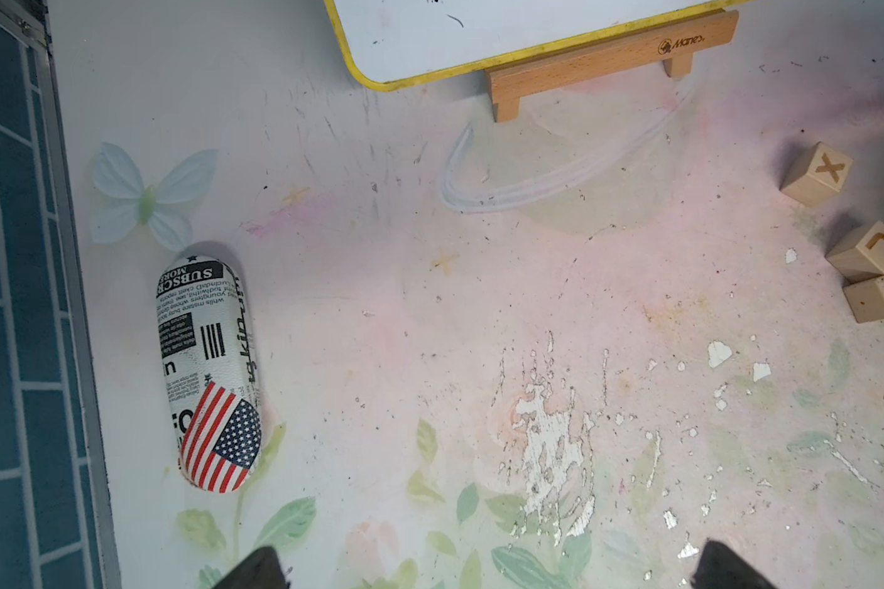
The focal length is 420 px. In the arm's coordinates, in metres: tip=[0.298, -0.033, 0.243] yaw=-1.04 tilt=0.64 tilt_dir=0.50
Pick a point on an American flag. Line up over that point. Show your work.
American flag: pixel (223, 436)
Going straight down, the gripper lands at: (482, 435)
Gap right in the picture ≈ -0.179 m
Gap up in the picture ≈ 0.004 m
Picture right, in the arm's axes = (cos(yaw), sin(yaw)) = (cos(-1.04), sin(-1.04)) = (0.506, -0.862)
Picture up, in the arm's axes = (-sin(yaw), cos(yaw)) = (0.862, 0.506)
Move = gap right × picture right + gap up × picture up = -0.179 × (0.506, -0.862) + 0.004 × (0.862, 0.506) = (-0.087, 0.156) m
Goal = tip + move = (0.298, -0.033) + (-0.087, 0.156) = (0.211, 0.123) m
Length of the move = √((-0.087)² + 0.156²) = 0.179 m
Lined up before moving (within 0.02 m)? 0.179 ≥ 0.02, so no
